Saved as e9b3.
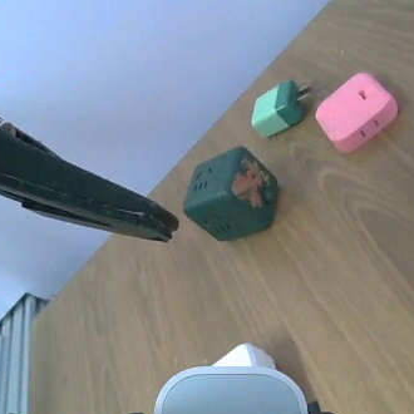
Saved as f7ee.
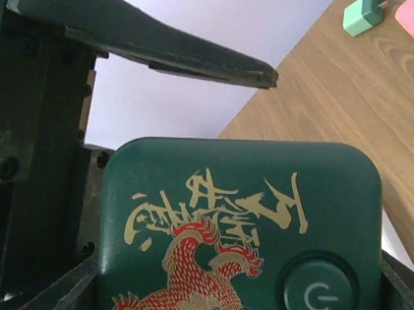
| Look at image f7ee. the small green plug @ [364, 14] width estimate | 5.7 cm |
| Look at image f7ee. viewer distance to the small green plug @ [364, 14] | 48.6 cm |
